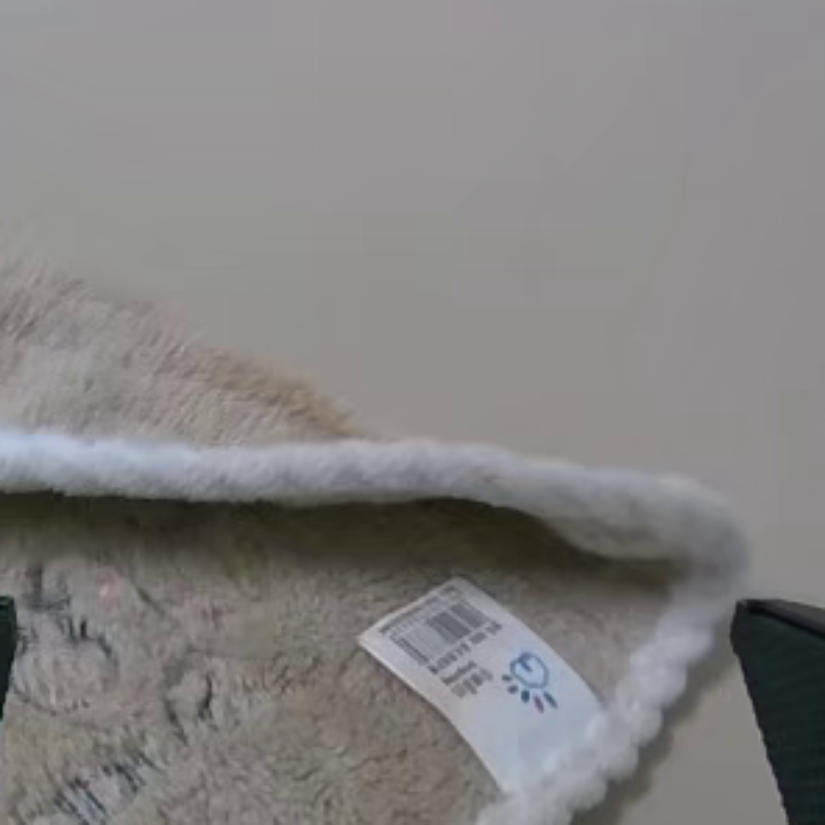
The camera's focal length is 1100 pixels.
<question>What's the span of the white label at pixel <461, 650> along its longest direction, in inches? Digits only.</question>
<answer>1.3</answer>
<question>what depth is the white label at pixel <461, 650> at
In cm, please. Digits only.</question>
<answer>17.4</answer>
